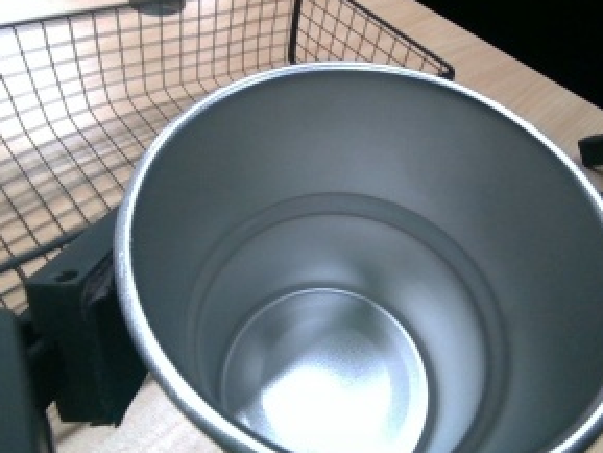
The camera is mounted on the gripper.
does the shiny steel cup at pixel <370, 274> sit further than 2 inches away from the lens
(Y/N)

Y.

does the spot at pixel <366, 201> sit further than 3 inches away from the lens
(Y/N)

Y.

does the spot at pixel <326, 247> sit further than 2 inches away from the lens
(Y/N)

Y.

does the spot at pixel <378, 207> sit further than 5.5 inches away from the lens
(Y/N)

N.

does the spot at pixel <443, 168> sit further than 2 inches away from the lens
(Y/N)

Y.

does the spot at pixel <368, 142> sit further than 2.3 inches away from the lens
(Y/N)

Y.

